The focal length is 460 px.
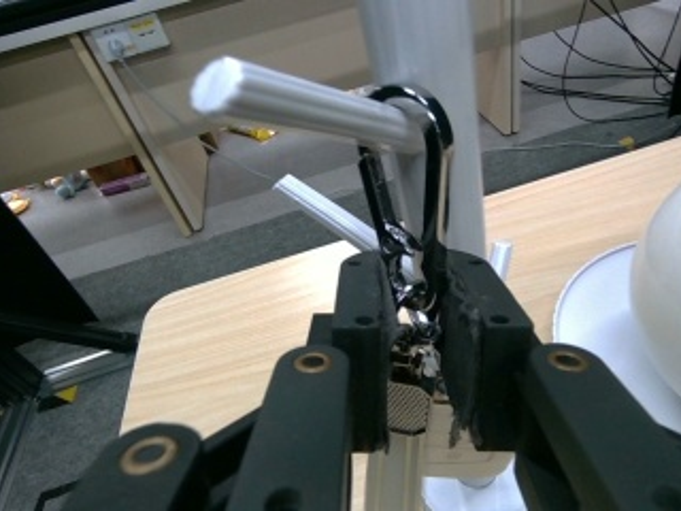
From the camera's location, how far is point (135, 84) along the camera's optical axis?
1.32m

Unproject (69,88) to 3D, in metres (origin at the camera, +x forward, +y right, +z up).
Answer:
(1.295, -0.728, 0.451)

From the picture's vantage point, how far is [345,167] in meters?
1.79

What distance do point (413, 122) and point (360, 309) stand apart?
0.03 m

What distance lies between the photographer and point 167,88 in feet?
4.41

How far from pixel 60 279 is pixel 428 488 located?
43.84 inches

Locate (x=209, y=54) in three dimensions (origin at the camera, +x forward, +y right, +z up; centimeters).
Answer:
(130.7, -36.0, 55.8)

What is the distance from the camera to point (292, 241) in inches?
59.39

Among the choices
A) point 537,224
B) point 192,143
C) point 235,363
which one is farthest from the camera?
point 192,143

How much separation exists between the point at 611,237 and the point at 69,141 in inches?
58.25

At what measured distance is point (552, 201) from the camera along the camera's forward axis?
35.6 centimetres

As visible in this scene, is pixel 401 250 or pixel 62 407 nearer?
pixel 401 250

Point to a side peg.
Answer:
[294, 101]

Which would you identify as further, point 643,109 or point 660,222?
point 643,109

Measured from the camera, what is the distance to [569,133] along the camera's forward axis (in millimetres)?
1549

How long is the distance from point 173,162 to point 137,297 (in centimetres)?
45.9

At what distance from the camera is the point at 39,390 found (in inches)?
47.85

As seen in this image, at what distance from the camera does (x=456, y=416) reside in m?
0.09

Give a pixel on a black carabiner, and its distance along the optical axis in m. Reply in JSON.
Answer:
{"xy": [439, 160], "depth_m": 0.075}
